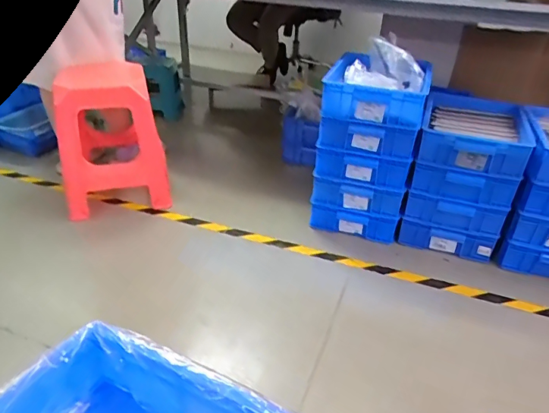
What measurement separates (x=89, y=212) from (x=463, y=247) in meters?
1.234

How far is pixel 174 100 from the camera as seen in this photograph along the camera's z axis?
221.9 centimetres

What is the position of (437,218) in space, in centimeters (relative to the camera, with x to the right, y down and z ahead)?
(50.6, 3.7, 136.6)

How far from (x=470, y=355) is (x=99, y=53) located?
56.39 inches

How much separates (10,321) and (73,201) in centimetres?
57.6

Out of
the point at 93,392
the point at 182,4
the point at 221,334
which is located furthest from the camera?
the point at 182,4

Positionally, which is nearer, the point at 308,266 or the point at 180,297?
the point at 308,266

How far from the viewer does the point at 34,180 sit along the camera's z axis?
1.686 metres

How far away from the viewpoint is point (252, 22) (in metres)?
2.240

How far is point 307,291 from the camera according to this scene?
4.668ft

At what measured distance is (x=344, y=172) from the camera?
4.403ft

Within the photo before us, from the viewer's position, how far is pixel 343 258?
1363mm

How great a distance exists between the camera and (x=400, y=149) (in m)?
1.258

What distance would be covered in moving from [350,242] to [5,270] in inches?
50.54

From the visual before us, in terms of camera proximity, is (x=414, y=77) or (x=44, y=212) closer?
(x=414, y=77)

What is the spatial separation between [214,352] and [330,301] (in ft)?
1.499

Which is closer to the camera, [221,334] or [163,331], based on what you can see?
[221,334]

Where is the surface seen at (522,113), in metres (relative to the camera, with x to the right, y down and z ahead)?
(0.774, -0.290, 1.370)

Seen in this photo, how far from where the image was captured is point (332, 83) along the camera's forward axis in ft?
3.956

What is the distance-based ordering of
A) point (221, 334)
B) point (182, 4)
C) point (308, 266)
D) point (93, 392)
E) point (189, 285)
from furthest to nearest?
point (182, 4) → point (189, 285) → point (308, 266) → point (221, 334) → point (93, 392)

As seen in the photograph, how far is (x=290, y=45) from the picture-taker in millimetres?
2383

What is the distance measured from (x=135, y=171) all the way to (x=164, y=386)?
3.304ft

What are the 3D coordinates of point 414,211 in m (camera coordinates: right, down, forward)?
(0.438, 0.015, 1.376)
